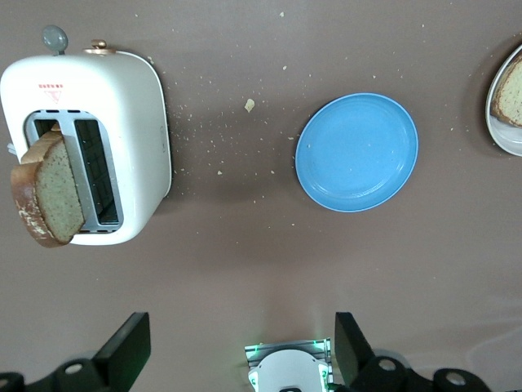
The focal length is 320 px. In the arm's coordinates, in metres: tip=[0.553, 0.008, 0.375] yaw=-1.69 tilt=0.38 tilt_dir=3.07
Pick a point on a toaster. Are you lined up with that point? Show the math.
Toaster: at (100, 93)
Where the gripper would land: (251, 131)
Gap right in the image ≈ -0.150 m
Gap up in the image ≈ 0.085 m
Image right, in the arm's axes = (cos(yaw), sin(yaw)) = (cos(-1.69), sin(-1.69)) = (-0.119, -0.993)
Image up, in the arm's axes = (-sin(yaw), cos(yaw)) = (0.993, -0.119)
Move = gap right · image right + gap up · image up = -0.150 · (-0.119, -0.993) + 0.085 · (0.993, -0.119) = (0.102, 0.139) m
Target = tip + move = (0.553, 0.008) + (0.102, 0.139) = (0.655, 0.147) m
Distance to move = √(0.102² + 0.139²) = 0.172 m
Lined up (within 0.02 m)? 0.172 ≥ 0.02, so no
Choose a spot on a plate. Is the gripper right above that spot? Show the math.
Plate: at (357, 147)
Where the gripper would land: (251, 131)
Gap right in the image ≈ 0.173 m
Gap up in the image ≈ -0.031 m
Image right, in the arm's axes = (cos(yaw), sin(yaw)) = (cos(-1.69), sin(-1.69)) = (-0.119, -0.993)
Image up, in the arm's axes = (-sin(yaw), cos(yaw)) = (0.993, -0.119)
Move = gap right · image right + gap up · image up = 0.173 · (-0.119, -0.993) + (-0.031) · (0.993, -0.119) = (-0.051, -0.168) m
Target = tip + move = (0.553, 0.008) + (-0.051, -0.168) = (0.502, -0.160) m
Distance to move = √((-0.051)² + (-0.168)²) = 0.176 m
Lined up (within 0.02 m)? 0.176 ≥ 0.02, so no
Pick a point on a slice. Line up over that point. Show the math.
Slice: at (46, 198)
Where the gripper would land: (251, 131)
Gap right in the image ≈ -0.200 m
Gap up in the image ≈ -0.004 m
Image right, in the arm's axes = (cos(yaw), sin(yaw)) = (cos(-1.69), sin(-1.69)) = (-0.119, -0.993)
Image up, in the arm's axes = (-sin(yaw), cos(yaw)) = (0.993, -0.119)
Move = gap right · image right + gap up · image up = -0.200 · (-0.119, -0.993) + (-0.004) · (0.993, -0.119) = (0.020, 0.199) m
Target = tip + move = (0.553, 0.008) + (0.020, 0.199) = (0.573, 0.207) m
Distance to move = √(0.020² + 0.199²) = 0.200 m
Lined up to begin with (within 0.02 m)? 0.200 ≥ 0.02, so no
